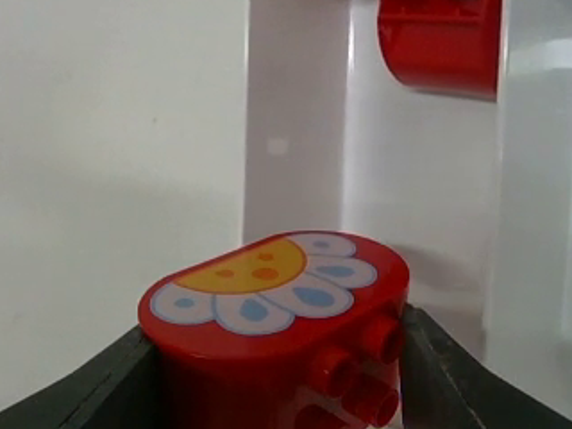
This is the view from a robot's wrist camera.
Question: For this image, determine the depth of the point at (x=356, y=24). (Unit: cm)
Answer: 21.5 cm

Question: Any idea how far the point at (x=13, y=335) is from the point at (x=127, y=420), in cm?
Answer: 35.5 cm

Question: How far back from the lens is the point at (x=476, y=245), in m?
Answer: 0.189 m

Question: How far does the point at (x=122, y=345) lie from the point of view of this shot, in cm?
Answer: 12.0 cm

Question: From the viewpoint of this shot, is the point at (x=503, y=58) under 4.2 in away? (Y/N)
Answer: N

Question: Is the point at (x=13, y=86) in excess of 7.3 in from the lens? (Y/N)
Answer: Y

